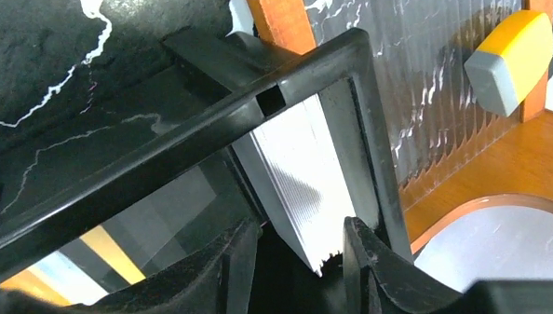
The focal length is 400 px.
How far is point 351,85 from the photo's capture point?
117 millimetres

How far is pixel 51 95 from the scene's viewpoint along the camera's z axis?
6.03 inches

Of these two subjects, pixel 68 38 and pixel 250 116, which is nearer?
pixel 250 116

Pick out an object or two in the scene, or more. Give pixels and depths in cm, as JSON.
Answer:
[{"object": "yellow-white eraser", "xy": [505, 59], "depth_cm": 21.4}, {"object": "black open-topped box", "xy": [201, 127], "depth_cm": 9.8}]

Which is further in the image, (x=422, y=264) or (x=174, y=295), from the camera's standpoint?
(x=422, y=264)

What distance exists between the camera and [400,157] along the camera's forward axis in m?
0.253

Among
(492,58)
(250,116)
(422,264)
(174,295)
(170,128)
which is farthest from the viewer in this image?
(422,264)

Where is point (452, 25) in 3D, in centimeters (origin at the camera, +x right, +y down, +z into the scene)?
(10.2, -7.6, 22.7)

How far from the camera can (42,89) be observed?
15.1cm

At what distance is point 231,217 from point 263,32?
3.61 inches

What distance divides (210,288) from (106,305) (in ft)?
0.067

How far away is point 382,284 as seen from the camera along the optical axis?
7.8cm

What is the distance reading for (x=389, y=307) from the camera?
0.061 m

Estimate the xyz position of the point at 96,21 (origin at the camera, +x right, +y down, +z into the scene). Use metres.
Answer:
(-0.062, -0.047, 0.150)

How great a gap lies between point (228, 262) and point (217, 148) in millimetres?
28

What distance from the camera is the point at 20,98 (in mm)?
149

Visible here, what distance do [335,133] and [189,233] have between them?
0.309 feet

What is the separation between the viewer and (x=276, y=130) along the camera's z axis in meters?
0.135
